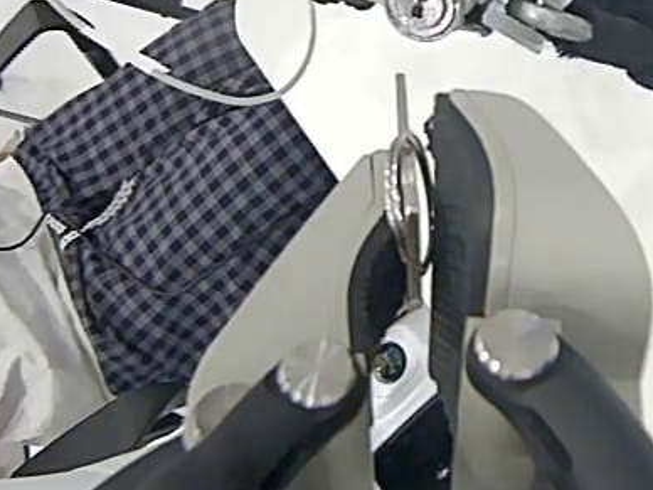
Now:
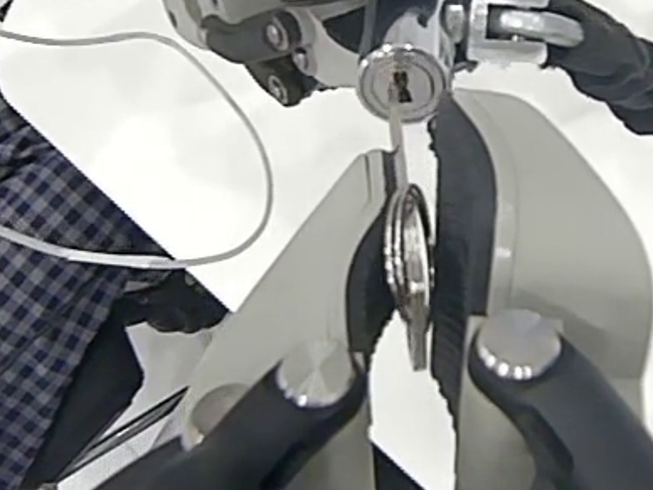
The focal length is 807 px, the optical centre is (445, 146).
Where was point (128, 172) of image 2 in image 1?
[334, 120]
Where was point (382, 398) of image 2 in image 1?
hidden
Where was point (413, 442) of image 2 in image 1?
hidden
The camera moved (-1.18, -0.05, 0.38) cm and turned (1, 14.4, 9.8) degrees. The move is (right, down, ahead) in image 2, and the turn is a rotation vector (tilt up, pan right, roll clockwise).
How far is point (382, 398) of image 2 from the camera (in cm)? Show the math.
Match in image 1: hidden, so can't triangulate
Estimated depth ≈ 52.1 cm
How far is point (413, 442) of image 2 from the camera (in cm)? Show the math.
Match in image 1: hidden, so can't triangulate
Estimated depth ≈ 51.1 cm
